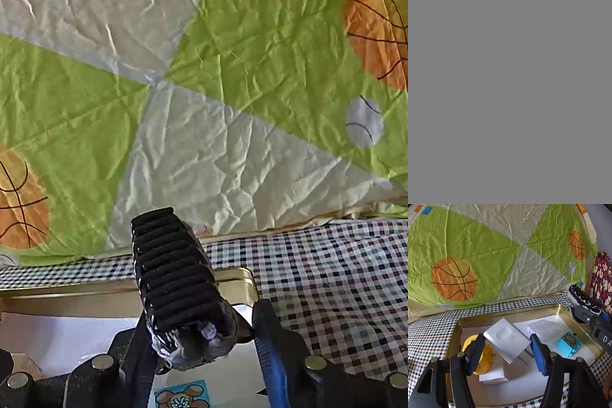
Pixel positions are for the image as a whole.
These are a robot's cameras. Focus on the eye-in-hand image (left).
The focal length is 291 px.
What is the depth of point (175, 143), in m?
0.312
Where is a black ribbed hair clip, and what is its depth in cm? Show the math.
Position in the image: (175, 280)
Edge pixels: (143, 309), (211, 267)
Size in pixels = sqrt((211 - 143)**2 + (309 - 267)**2) = 80 px
Actual size ~ 2.9 cm
Distance = focal length * actual size / size in pixels = 291 * 2.9 / 80 = 10.5 cm
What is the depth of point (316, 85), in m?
0.293
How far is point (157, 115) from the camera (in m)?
0.298
